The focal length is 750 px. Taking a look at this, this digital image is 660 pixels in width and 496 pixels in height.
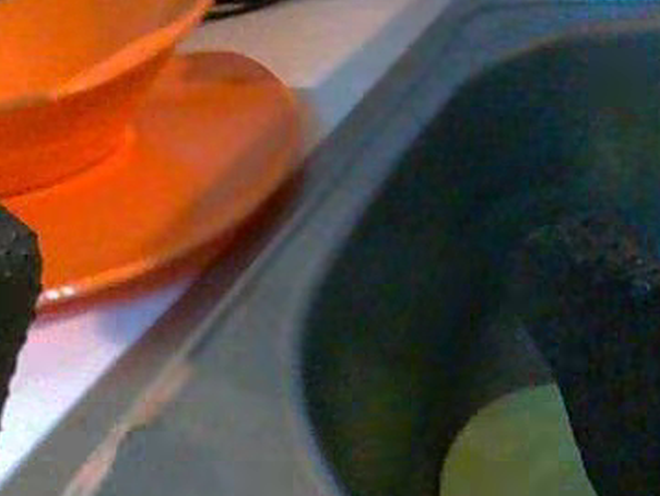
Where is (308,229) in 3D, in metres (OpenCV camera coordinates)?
(-0.008, -0.007, 0.263)

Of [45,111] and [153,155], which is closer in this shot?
[45,111]

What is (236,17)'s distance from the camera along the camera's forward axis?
0.503m

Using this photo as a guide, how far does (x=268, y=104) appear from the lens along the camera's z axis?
330 millimetres

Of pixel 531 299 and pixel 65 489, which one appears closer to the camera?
pixel 531 299

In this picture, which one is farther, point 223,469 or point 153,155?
point 153,155

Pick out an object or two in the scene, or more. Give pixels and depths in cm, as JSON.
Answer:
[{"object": "plate", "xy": [161, 187], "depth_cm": 29.3}]

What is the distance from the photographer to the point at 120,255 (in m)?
0.245

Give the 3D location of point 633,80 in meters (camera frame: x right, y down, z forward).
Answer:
(0.155, -0.087, 0.395)

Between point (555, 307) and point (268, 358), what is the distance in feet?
0.413

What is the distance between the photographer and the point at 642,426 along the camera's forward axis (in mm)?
83

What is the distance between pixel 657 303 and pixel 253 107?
270 millimetres

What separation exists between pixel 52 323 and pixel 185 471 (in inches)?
3.29

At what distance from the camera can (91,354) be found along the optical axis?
0.724ft

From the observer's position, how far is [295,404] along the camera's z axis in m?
0.199

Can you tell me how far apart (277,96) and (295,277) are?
12.1 cm

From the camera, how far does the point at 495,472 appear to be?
34.7 cm

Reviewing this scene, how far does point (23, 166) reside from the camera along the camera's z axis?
0.288m
